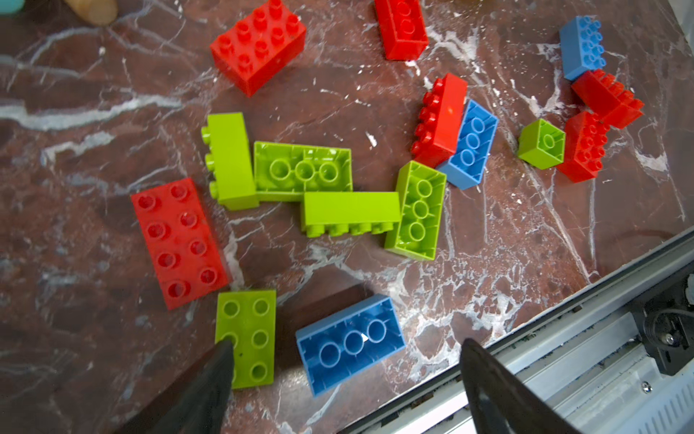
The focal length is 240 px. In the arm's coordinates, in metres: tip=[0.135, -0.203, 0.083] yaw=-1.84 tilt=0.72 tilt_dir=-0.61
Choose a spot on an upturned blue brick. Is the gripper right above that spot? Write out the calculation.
Upturned blue brick: at (349, 338)
Spot straight below the gripper: (315, 324)
Error right in the picture: about 0.023 m
Error up in the picture: about -0.010 m
Picture right, in the arm's axes = (cos(yaw), sin(yaw)) = (cos(-1.84), sin(-1.84)) = (-0.266, -0.964)
Picture up, in the arm's axes = (-sin(yaw), cos(yaw)) = (0.964, -0.266)
Move = error right * picture right + error up * picture up = 0.023 * (-0.266, -0.964) + (-0.010) * (0.964, -0.266) = (-0.016, -0.020) m
Goal = tip + move = (0.135, -0.203) + (-0.016, -0.020) = (0.119, -0.223) m
Distance to move = sqrt((-0.016)^2 + (-0.020)^2) = 0.026 m
Lined up (within 0.02 m)? 0.026 >= 0.02, so no
